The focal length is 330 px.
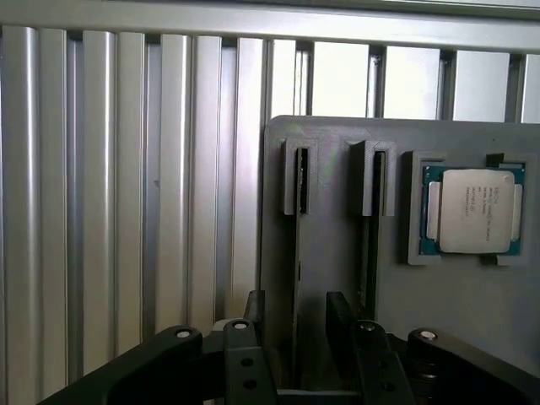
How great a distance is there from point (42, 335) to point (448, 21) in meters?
0.283

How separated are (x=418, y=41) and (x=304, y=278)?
0.469ft

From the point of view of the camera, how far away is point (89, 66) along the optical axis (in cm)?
17.4

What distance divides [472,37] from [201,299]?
20.8 centimetres

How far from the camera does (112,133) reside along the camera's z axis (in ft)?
0.582

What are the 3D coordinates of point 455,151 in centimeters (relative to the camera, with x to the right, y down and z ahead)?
(9.9, -2.9, 17.6)

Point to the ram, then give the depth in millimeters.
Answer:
(298, 254), 161 millimeters

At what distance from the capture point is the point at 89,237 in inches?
7.03

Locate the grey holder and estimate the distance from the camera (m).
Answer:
(337, 254), 0.176 m

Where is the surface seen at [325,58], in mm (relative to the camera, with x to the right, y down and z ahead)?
(30, -80, 178)

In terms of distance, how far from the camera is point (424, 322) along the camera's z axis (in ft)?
0.592

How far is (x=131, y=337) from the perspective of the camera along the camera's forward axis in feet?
0.596

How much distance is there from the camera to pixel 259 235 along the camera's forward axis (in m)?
0.181

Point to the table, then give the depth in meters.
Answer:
(126, 211), 0.179 meters

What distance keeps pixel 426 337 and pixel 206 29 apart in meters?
0.174

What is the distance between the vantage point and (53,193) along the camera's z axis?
0.177 meters

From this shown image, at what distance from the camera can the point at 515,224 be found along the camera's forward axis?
16.7 cm
